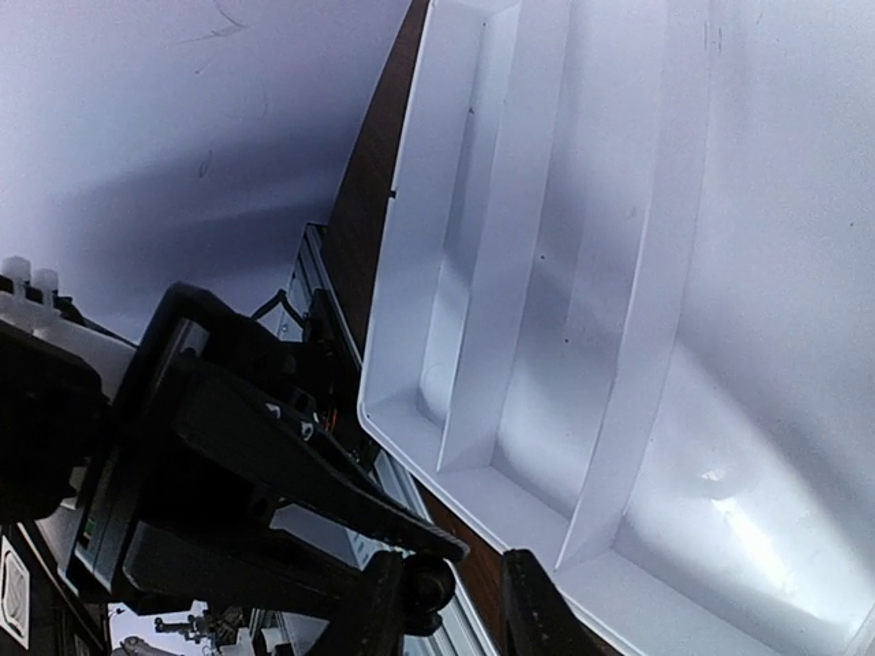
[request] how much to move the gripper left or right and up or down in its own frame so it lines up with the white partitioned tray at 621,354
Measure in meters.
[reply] It's 0.051 meters to the right and 0.026 meters up in the gripper's frame.
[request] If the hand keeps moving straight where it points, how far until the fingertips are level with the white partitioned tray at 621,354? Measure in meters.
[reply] The white partitioned tray at 621,354 is 0.055 meters ahead.
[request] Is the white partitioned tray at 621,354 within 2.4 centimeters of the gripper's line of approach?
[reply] no
